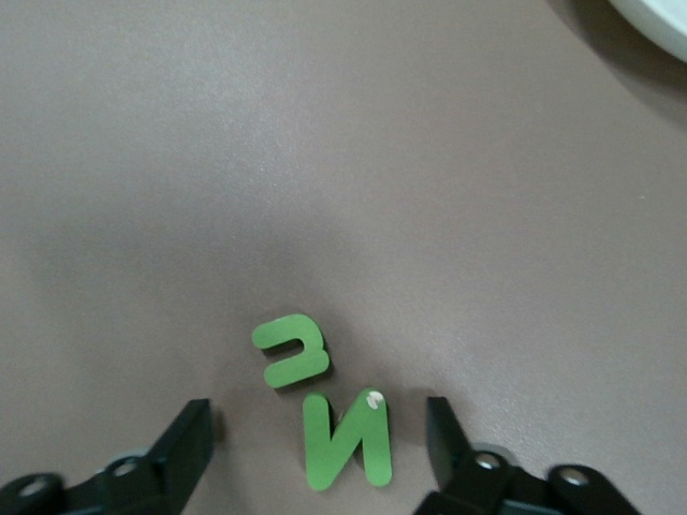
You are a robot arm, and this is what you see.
<question>Is the green N-shaped letter @ 363,426 within a radius of 40mm around the gripper fingertips?</question>
<answer>yes</answer>
